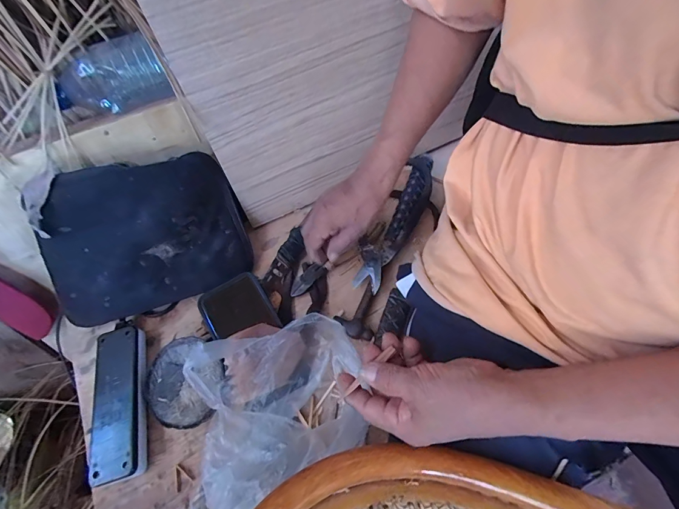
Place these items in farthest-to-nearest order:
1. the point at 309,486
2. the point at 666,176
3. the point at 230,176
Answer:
1. the point at 230,176
2. the point at 309,486
3. the point at 666,176

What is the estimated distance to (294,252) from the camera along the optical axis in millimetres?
476

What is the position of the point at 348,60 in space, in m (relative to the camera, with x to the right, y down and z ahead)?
(0.012, -0.257, 0.455)

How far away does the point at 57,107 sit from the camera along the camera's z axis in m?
0.424

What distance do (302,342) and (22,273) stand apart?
0.416 m

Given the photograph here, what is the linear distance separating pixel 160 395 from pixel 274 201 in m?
0.291

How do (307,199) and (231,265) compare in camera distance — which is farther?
(307,199)

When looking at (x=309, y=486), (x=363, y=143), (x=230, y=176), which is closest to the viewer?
(x=309, y=486)

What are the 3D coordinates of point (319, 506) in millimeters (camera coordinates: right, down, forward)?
(-16, 193, 263)

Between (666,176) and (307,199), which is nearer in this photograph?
(666,176)

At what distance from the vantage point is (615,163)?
20.4 cm

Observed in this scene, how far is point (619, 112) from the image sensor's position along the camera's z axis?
172 mm

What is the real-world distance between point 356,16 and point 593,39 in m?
0.340

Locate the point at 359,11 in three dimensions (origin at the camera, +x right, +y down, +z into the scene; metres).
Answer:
(0.025, -0.302, 0.429)

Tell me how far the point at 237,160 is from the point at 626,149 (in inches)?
16.04

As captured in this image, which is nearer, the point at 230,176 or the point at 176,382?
the point at 176,382

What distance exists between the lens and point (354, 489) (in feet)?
0.892

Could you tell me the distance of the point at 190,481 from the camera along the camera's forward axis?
0.373m

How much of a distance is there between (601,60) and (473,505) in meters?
0.304

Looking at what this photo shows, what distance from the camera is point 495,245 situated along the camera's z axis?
30.1 centimetres

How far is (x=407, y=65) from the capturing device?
0.356 meters

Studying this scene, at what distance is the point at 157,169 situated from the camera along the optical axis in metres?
0.421

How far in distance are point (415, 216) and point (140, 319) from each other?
0.402 meters
